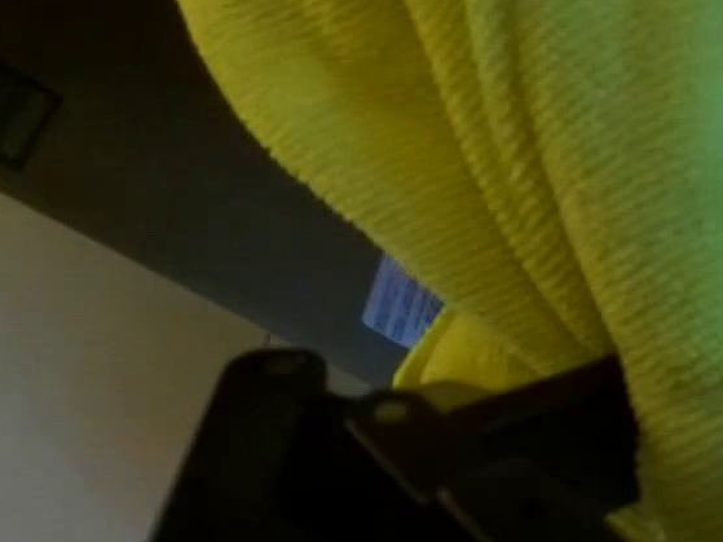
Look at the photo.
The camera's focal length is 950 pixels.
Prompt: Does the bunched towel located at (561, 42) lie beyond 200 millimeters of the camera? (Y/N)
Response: N.

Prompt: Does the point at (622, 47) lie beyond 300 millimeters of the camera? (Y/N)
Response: N.

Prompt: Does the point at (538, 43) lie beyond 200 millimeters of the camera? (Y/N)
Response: N.

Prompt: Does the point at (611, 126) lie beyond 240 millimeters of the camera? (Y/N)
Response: N.

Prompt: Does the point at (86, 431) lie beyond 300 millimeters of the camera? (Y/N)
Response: Y.

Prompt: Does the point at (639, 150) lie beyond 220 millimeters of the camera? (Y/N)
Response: N.

